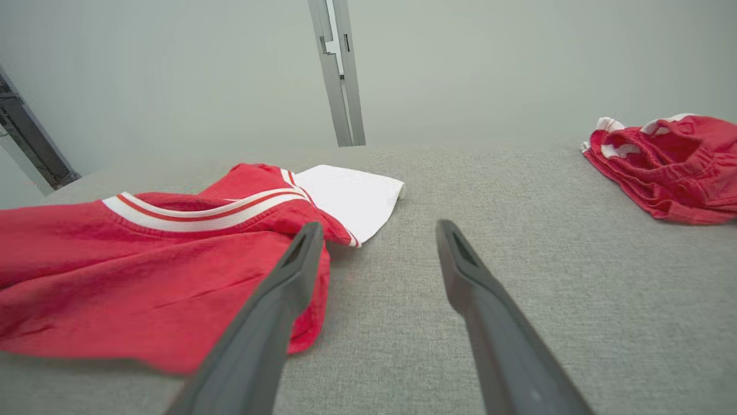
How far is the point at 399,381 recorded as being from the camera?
0.528 ft

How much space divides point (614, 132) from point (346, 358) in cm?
35.1

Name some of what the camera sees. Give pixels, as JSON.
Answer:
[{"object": "dark slanted bar", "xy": [31, 140]}]

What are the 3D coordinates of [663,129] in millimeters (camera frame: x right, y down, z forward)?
(291, -75, 266)

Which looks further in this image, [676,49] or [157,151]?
[157,151]

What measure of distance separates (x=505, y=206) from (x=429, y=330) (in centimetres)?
14.9

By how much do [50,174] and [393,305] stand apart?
1.304 metres

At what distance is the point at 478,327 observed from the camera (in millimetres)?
71

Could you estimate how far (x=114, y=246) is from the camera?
7.75 inches

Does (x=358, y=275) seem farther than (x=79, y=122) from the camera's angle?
No

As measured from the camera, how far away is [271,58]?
67.0 cm

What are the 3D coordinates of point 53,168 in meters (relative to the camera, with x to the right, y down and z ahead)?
(-1.060, -0.125, 0.909)

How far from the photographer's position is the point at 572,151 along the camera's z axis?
0.353 metres

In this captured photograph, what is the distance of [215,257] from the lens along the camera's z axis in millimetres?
199

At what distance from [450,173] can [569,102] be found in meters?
0.516

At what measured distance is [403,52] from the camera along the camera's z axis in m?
0.626

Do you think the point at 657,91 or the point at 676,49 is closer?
the point at 676,49

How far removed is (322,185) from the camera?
0.305 meters
